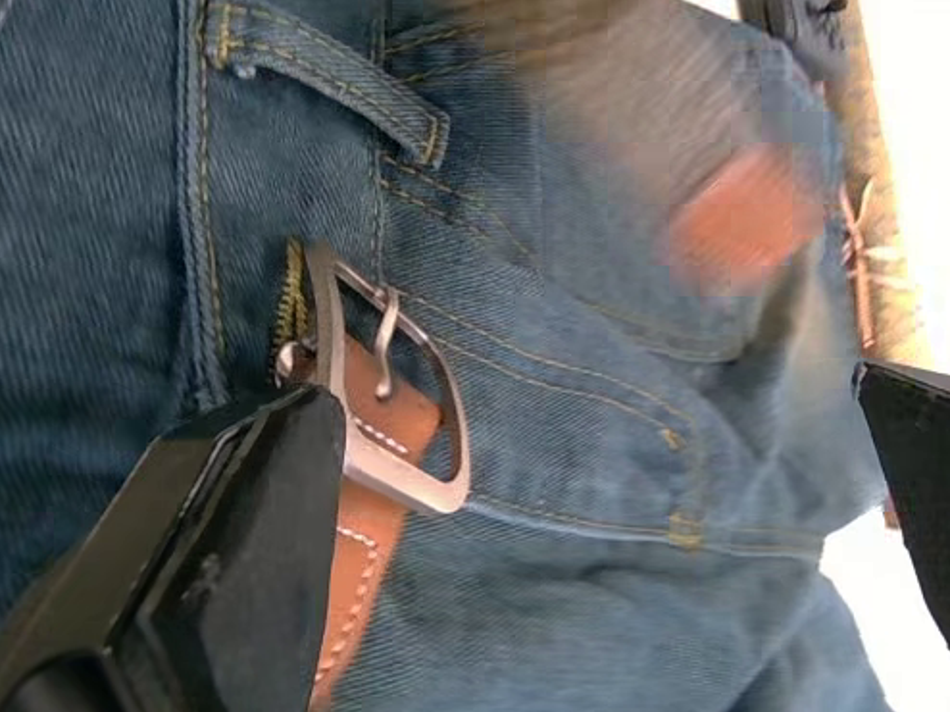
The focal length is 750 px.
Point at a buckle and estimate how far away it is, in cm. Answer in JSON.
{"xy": [312, 358], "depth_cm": 10.7}
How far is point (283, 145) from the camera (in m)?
0.130
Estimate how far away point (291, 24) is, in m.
0.133
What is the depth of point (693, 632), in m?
0.210
